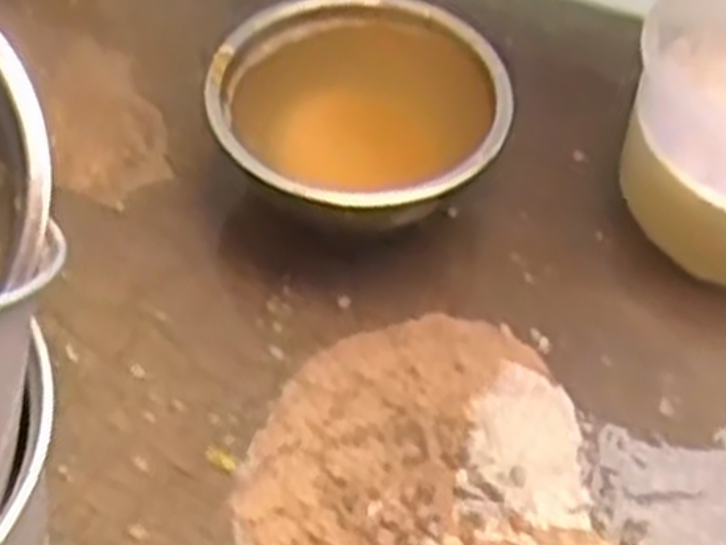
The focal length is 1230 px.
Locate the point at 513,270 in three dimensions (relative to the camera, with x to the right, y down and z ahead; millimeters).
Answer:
(86, -1, 699)

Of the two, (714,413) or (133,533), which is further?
(714,413)

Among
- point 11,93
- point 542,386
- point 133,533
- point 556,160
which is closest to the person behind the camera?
point 11,93

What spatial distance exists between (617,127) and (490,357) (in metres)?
0.188

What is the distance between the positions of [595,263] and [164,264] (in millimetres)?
246

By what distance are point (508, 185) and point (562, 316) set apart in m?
0.089

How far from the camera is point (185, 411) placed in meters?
0.644

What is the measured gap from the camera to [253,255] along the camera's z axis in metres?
0.719

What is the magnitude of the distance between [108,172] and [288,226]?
0.404 feet

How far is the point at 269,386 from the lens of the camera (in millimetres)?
649

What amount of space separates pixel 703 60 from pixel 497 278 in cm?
18.7

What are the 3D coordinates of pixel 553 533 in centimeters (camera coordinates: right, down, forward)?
(9.5, 13.0, 61.5)

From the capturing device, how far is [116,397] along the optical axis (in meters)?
0.649

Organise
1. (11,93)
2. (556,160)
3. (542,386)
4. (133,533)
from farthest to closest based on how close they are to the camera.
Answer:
(556,160) > (542,386) > (133,533) > (11,93)

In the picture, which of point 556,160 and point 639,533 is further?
point 556,160

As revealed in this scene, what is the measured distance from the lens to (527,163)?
736 millimetres

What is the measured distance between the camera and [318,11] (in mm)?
705

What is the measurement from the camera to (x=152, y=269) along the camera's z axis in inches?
27.24

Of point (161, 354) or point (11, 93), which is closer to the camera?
point (11, 93)

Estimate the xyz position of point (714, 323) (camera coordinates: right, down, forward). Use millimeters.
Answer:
(200, 29, 704)

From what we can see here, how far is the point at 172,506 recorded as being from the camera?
0.613m

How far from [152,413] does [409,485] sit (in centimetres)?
14.0

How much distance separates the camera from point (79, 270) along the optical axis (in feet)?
2.282
